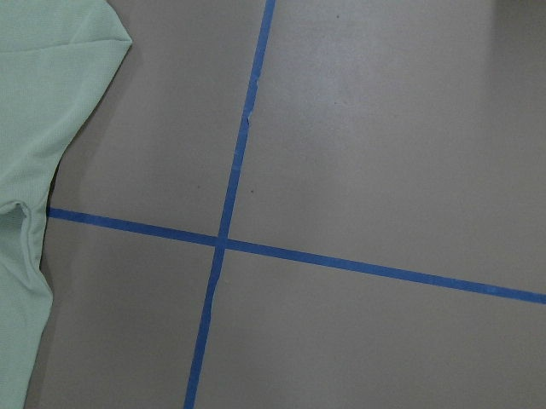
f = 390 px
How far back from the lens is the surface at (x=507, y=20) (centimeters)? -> 43.9 centimetres.
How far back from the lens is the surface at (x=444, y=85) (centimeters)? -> 42.7 centimetres.
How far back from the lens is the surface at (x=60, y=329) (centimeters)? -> 38.0 centimetres.
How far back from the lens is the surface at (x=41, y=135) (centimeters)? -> 39.8 centimetres.
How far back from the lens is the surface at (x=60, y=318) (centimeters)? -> 38.2 centimetres.
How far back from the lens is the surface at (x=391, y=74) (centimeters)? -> 42.5 centimetres.
